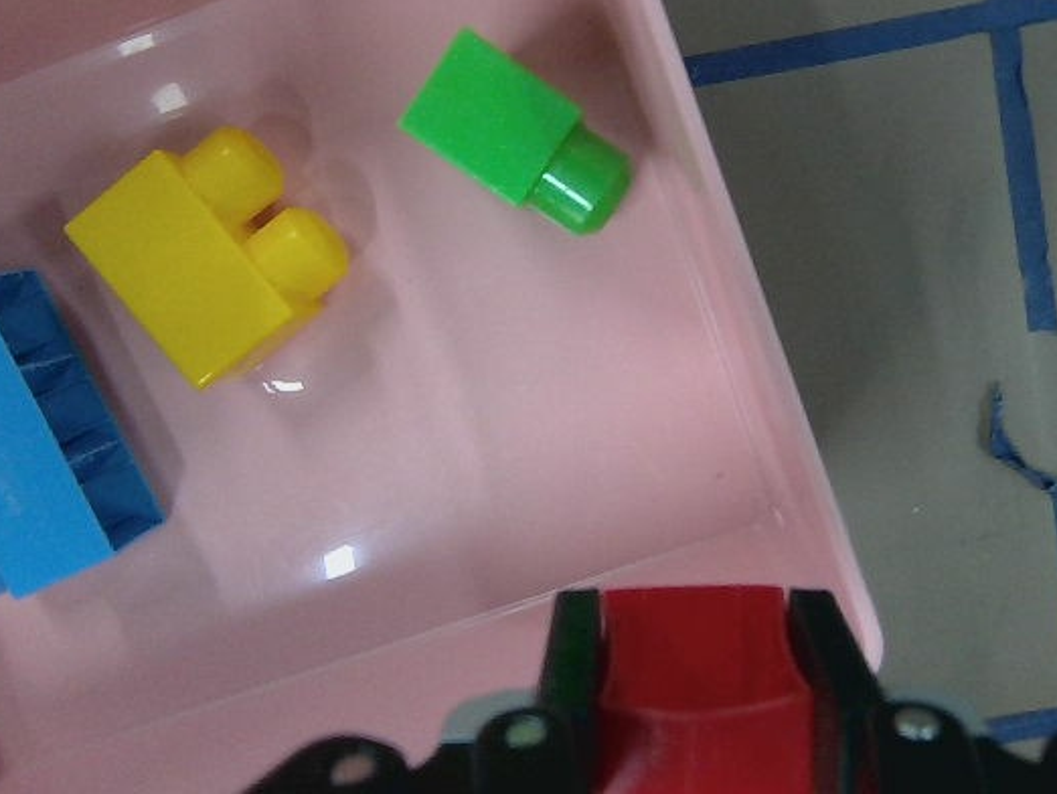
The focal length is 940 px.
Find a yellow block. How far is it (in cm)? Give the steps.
Location: (217, 288)
Endpoints: (142, 162), (287, 337)
Span in pixels = sqrt((287 - 142)^2 + (337 - 162)^2) = 227 px
Physical span: about 6.5 cm
Distance from the camera = focal length * physical span / span in pixels = 940 * 6.5 / 227 = 26.9 cm
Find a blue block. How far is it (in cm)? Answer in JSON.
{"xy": [63, 499], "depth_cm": 28.3}
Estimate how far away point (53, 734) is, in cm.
32.4
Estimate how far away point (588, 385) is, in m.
0.311
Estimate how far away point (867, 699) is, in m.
0.121
